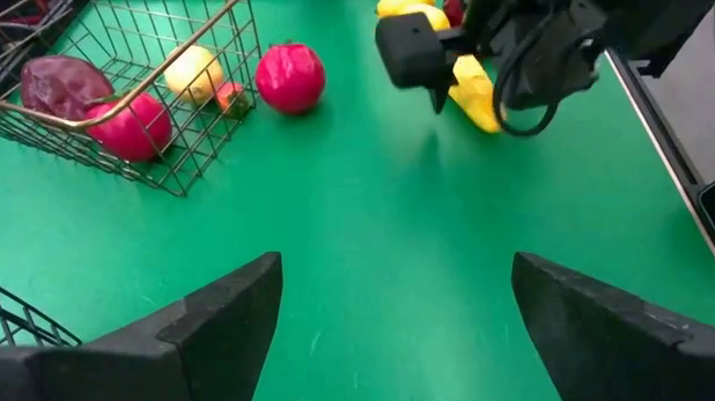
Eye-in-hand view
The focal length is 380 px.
how far between pixel (515, 87) and pixel (107, 307)
(in inches) Answer in JSON.
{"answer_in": 13.7}
Work out which of pixel (434, 231) and pixel (515, 87) is closer to the camera. Answer in JSON.
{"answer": "pixel (515, 87)"}
Compute the norm of the vector from pixel (434, 231) to pixel (49, 301). (in inches) Answer in JSON.
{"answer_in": 12.6}
Could you estimate how far pixel (49, 301) is from the camera (inches)? Answer in JSON.
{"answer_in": 12.1}
